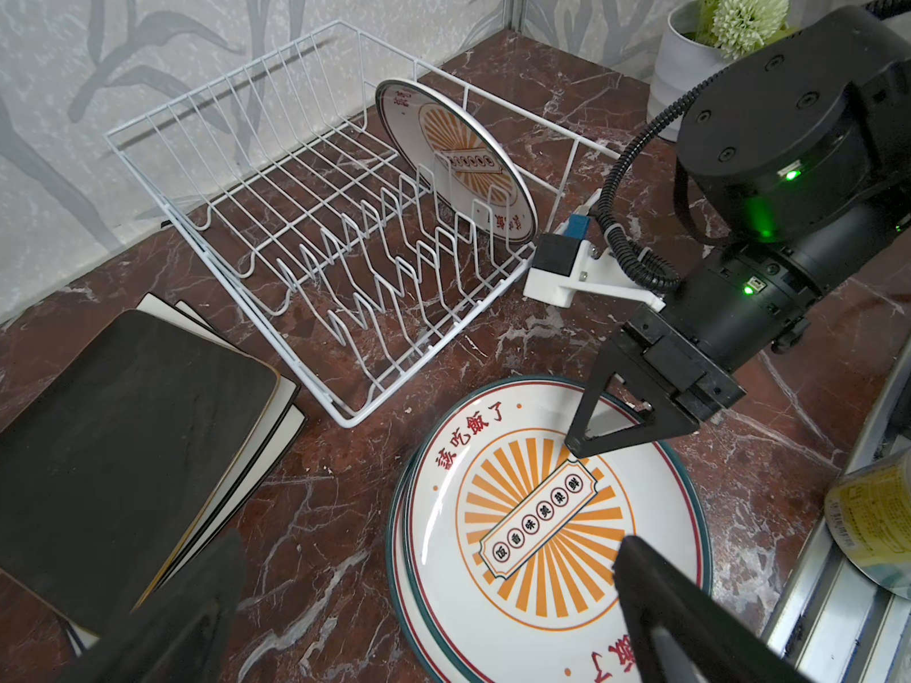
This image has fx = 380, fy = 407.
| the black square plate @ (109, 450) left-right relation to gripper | left |
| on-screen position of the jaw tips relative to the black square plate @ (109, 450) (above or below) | below |
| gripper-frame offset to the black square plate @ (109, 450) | left: 26.1 cm, down: 13.1 cm and forward: 18.7 cm |
